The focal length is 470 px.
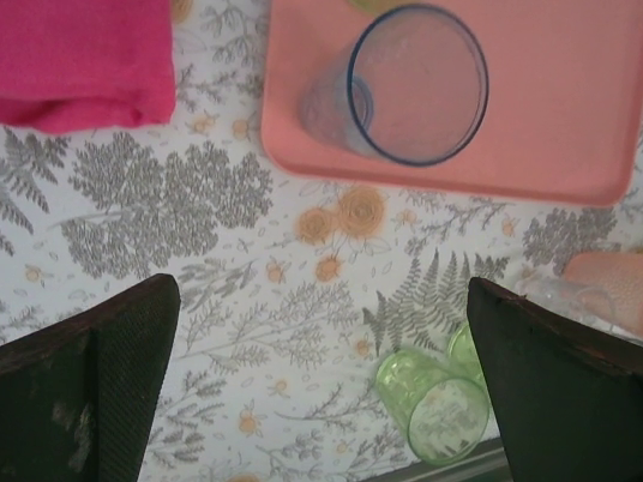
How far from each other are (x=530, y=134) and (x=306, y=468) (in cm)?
36.9

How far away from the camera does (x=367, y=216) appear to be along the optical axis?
0.403 metres

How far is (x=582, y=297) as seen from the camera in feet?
1.379

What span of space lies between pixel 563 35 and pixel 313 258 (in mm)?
312

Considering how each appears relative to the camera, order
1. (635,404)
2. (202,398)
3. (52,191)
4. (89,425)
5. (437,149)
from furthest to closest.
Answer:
(202,398) → (52,191) → (437,149) → (89,425) → (635,404)

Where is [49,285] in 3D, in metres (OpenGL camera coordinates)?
(-0.195, -0.032, -0.334)

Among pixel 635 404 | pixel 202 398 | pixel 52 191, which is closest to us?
pixel 635 404

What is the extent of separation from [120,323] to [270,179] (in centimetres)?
27.2

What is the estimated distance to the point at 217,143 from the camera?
0.353 meters

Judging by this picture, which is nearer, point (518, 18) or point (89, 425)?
point (89, 425)

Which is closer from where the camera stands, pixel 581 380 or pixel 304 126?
pixel 581 380

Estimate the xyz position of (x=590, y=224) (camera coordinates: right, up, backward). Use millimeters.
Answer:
(277, 17, -483)

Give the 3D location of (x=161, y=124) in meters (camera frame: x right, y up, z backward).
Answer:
(-0.114, 0.083, -0.329)

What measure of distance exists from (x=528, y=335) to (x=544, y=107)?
39.8cm

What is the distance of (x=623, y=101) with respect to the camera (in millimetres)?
464

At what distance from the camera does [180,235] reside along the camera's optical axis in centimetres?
35.6

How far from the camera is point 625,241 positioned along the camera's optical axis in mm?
503

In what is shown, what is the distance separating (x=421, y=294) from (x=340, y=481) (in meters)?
0.189

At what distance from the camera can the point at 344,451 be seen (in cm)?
43.6

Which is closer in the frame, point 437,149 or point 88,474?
point 88,474

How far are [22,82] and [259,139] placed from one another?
0.522 feet

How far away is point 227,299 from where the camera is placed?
0.377 metres

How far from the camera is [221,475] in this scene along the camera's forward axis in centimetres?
40.1
